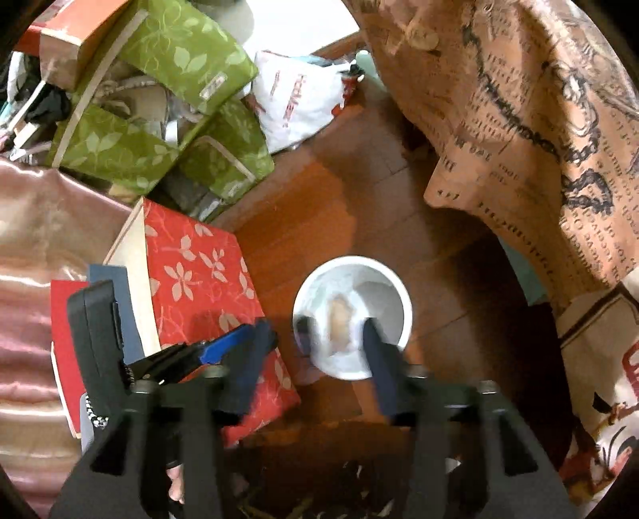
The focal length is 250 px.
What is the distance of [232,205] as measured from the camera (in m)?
0.75

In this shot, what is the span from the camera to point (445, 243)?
467mm

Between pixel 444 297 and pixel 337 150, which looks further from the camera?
pixel 337 150

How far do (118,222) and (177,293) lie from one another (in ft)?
0.95

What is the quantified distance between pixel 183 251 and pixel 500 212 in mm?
531

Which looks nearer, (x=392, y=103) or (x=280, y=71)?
(x=280, y=71)

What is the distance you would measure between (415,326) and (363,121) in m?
0.56

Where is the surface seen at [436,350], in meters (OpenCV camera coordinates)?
(0.253, 0.176, 0.434)

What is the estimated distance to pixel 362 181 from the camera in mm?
576

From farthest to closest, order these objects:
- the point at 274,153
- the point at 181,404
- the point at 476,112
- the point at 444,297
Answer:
the point at 274,153
the point at 444,297
the point at 476,112
the point at 181,404

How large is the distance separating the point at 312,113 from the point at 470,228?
511mm

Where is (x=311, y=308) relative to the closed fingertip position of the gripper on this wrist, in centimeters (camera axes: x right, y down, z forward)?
(-0.2, 4.1, 29.4)

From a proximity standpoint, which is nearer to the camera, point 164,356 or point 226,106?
point 164,356

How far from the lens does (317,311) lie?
1.460 feet

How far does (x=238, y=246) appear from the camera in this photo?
2.267 ft

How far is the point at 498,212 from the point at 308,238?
0.48m

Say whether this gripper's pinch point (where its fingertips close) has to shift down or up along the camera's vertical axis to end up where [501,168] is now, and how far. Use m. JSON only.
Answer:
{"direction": "up", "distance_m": 0.107}

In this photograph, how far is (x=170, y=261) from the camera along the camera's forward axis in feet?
1.39

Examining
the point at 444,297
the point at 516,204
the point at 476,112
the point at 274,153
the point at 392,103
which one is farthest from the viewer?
the point at 274,153

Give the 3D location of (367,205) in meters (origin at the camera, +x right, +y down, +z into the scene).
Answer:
(0.130, -0.137, 0.559)

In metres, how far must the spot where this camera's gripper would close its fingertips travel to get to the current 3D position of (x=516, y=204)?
0.19

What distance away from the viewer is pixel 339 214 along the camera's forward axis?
1.923 ft

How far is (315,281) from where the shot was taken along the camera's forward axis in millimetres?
389

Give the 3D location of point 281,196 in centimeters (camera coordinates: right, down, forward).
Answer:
(-8.7, -19.1, 67.2)

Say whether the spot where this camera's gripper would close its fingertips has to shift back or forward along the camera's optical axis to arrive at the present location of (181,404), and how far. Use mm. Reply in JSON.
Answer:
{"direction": "back", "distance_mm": 68}

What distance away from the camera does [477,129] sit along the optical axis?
120mm

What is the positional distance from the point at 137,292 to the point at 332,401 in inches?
18.56
